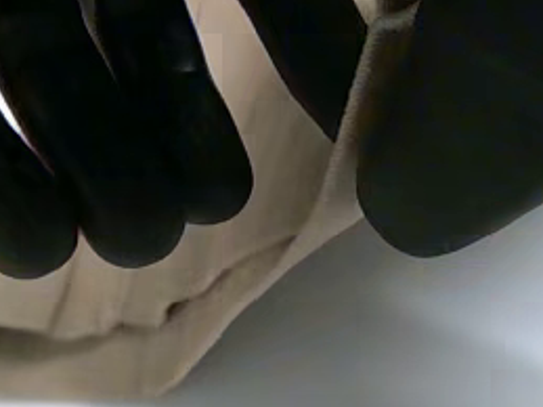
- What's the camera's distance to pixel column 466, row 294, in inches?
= 7.8
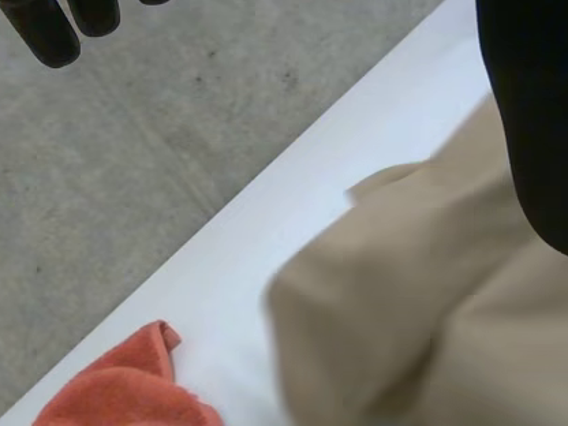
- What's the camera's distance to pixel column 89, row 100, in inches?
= 24.9
